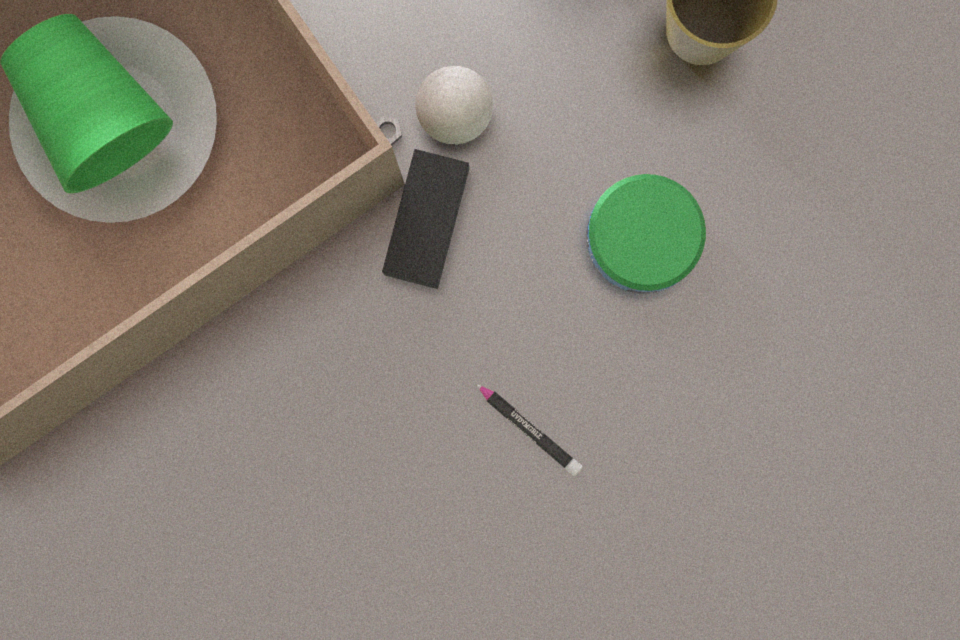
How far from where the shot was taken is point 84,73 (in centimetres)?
113.0

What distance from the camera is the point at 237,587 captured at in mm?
1195

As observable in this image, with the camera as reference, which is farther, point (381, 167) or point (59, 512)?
point (59, 512)

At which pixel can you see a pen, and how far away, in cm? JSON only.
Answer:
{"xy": [531, 431], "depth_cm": 119.1}

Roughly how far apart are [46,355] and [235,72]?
0.252 m

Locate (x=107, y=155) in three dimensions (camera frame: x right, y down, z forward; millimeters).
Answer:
(-275, -121, 1201)

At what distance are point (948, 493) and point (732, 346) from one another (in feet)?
0.628

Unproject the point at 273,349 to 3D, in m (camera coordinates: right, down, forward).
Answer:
(-0.153, 0.022, 1.206)

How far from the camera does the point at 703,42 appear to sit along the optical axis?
1111 mm

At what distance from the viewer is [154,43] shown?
1202 millimetres

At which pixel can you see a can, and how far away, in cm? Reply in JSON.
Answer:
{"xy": [646, 233], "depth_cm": 117.5}

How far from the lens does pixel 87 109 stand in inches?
44.16

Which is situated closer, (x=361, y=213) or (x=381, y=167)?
(x=381, y=167)

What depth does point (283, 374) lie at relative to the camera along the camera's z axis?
47.42 inches

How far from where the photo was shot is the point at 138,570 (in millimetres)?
1196

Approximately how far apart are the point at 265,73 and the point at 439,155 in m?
0.150

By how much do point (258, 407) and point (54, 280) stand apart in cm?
17.8

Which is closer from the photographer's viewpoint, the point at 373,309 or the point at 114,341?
the point at 114,341

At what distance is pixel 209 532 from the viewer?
3.929 ft
